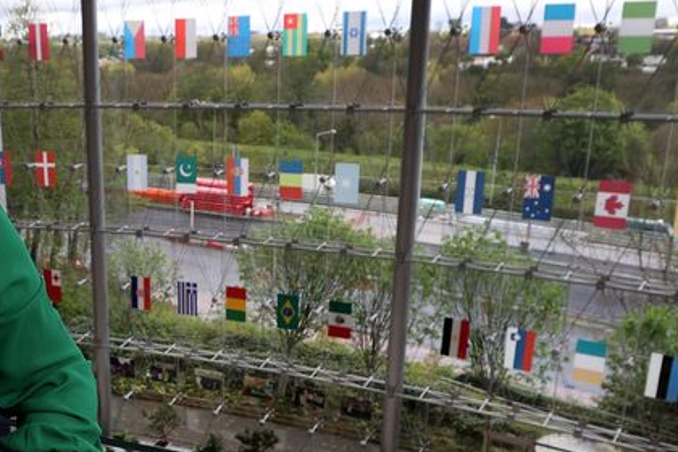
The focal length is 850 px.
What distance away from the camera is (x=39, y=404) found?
77 centimetres

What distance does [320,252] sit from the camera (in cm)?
650

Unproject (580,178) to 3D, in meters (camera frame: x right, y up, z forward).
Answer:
(1.50, 0.29, 5.77)

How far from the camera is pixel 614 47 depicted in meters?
5.60

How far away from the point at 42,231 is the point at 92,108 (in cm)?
122

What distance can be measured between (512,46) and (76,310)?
417cm

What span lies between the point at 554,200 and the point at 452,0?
1.47m

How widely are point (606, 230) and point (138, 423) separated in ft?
13.6

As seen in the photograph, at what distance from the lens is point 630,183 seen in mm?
5676

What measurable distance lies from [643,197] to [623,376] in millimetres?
1222

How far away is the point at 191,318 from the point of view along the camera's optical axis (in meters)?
7.04

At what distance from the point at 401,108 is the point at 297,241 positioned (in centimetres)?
128

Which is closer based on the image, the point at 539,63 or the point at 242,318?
the point at 539,63

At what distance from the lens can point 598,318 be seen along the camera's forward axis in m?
5.96

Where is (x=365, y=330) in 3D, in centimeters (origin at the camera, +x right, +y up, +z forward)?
(19, -80, 657)

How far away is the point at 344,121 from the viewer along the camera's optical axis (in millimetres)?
6190

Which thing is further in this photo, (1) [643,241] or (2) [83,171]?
(2) [83,171]

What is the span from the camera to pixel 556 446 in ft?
20.3

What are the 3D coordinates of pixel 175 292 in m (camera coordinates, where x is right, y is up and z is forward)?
(-1.39, -0.56, 7.01)

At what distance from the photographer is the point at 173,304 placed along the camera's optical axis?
23.2 ft
